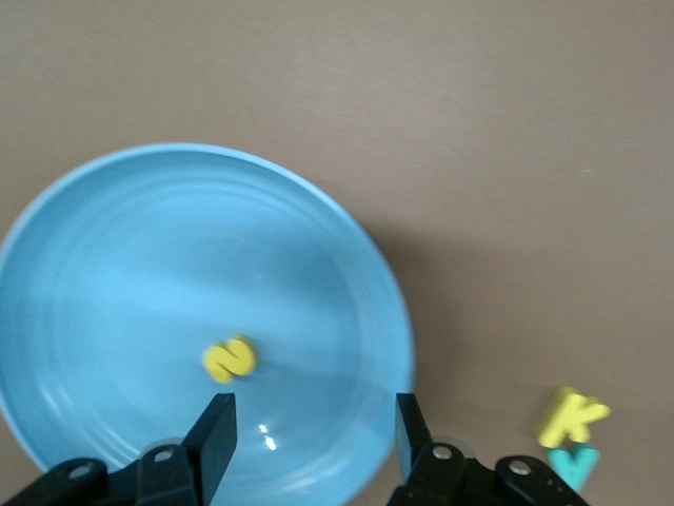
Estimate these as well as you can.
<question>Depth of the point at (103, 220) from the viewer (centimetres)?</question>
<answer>Looks like 19.2 cm.</answer>
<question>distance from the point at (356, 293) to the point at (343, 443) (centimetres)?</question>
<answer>Straight line: 7.8 cm.</answer>
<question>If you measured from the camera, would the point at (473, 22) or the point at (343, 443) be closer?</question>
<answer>It's the point at (473, 22).</answer>
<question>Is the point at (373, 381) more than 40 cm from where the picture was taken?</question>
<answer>no</answer>
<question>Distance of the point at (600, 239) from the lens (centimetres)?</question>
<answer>About 19.6 cm.</answer>
